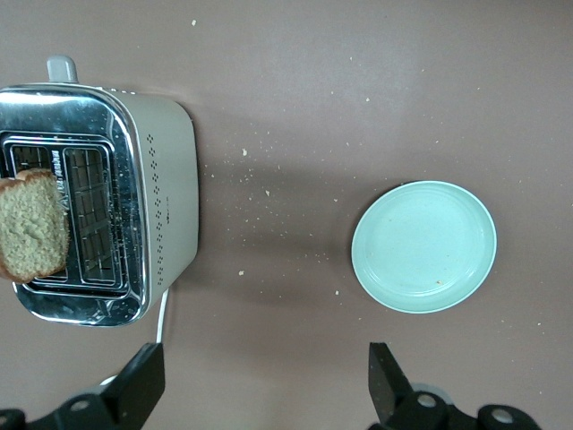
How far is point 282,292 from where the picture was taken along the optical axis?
0.55 meters

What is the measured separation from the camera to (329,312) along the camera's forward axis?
54.9 centimetres

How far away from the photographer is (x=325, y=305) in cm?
54.6

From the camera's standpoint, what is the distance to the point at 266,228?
51.8 cm

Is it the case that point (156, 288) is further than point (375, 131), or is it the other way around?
point (375, 131)

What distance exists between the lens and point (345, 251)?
51.9 cm

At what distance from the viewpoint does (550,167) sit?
1.518ft

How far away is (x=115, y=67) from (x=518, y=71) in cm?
52.8

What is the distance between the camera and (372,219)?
0.49 metres

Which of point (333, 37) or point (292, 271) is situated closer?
point (333, 37)

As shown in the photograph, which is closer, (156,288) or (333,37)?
(156,288)

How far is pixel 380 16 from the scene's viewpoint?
0.43 metres

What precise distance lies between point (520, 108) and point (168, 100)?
17.90 inches

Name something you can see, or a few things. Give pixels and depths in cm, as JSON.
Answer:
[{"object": "toaster", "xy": [116, 193], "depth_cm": 33.0}]

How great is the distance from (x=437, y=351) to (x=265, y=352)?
279mm

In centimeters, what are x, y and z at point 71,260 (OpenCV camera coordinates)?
(-22.8, 4.3, 35.9)

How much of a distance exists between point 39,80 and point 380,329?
622 mm

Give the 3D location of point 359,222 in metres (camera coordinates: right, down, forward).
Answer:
(0.097, 0.005, 0.479)
